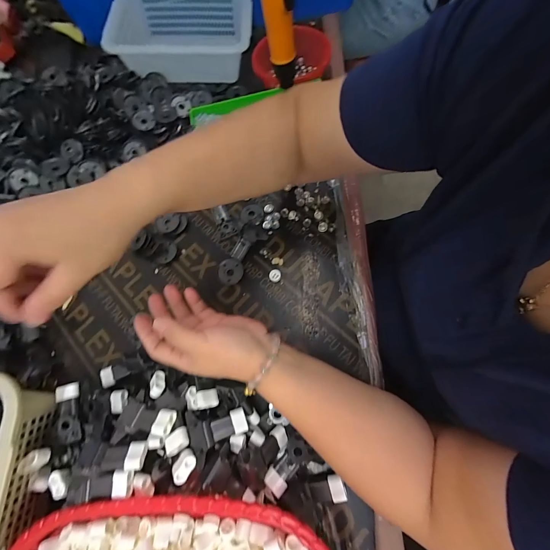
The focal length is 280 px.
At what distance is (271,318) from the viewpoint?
41.2 cm

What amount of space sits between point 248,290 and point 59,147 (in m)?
0.407

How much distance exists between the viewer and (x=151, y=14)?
563mm

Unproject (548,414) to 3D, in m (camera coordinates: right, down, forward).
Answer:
(0.180, 0.092, 0.185)

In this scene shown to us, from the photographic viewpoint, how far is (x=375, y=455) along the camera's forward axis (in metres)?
0.276

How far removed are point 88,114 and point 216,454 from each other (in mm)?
571

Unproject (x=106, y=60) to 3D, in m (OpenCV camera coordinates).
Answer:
(-0.345, -0.439, 0.575)

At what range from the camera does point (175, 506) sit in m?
0.275

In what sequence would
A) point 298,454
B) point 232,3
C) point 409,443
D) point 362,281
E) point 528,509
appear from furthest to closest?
point 232,3 > point 362,281 > point 298,454 > point 409,443 > point 528,509

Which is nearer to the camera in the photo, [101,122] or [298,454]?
[298,454]

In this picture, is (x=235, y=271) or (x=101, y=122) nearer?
(x=235, y=271)

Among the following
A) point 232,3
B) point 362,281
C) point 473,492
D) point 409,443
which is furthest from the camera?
point 232,3

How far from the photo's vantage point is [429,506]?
0.834ft

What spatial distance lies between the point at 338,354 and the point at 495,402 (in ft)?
0.603

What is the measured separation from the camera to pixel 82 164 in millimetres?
471

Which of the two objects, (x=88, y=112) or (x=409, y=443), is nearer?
(x=409, y=443)

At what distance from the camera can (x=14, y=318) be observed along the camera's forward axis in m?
0.224

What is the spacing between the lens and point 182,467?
281 mm

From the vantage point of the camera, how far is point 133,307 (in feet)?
1.474

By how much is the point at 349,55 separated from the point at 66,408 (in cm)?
114.4

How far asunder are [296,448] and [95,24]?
92.9 cm

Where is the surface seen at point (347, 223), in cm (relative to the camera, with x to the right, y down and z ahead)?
(11.3, -8.1, 43.9)

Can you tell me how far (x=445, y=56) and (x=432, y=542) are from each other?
1.381ft
